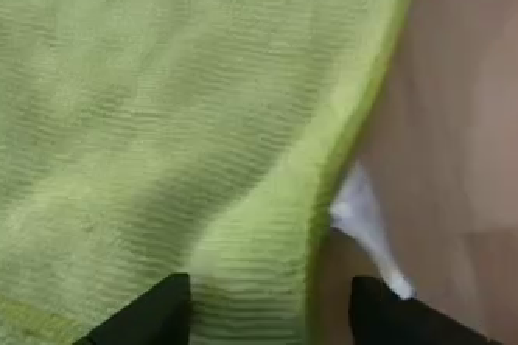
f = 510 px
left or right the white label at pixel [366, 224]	Right.
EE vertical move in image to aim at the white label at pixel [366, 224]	Up.
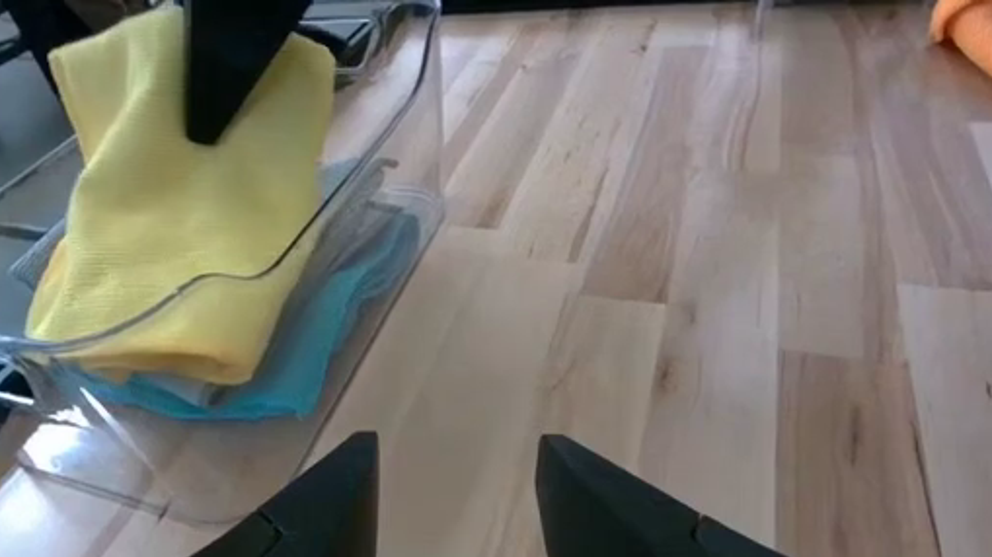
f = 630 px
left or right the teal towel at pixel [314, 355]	Left.
